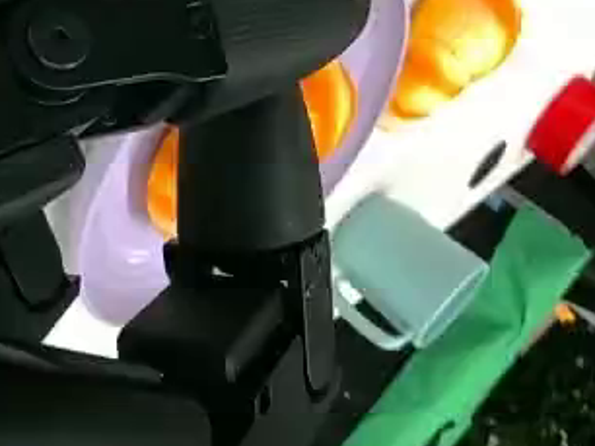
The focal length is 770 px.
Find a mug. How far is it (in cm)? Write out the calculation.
Location: (409, 267)
Endpoints: (354, 327), (432, 227)
Apparent span = √((432 - 354)² + (327 - 227)²) = 127 px
True span ≈ 9.1 cm
Distance from the camera = focal length · true span / apparent span = 770 · 9.1 / 127 = 55.2 cm
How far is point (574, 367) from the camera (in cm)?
371.0
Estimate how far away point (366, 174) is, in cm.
52.7
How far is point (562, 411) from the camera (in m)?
3.737
